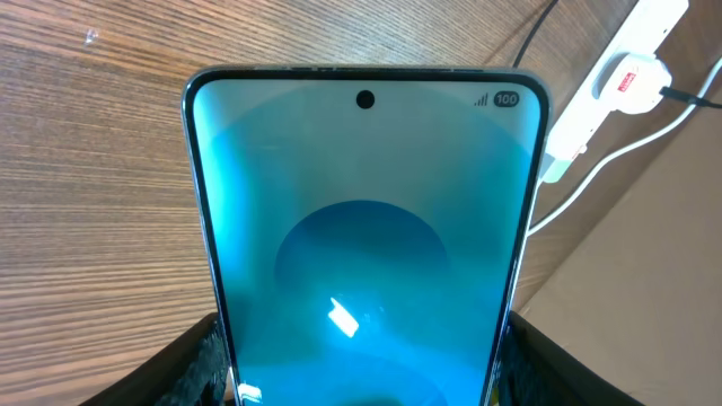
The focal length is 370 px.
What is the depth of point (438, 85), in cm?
6.9
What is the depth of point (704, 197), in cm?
60.6
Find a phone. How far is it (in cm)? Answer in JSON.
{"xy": [364, 167], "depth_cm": 7.6}
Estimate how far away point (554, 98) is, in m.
0.369
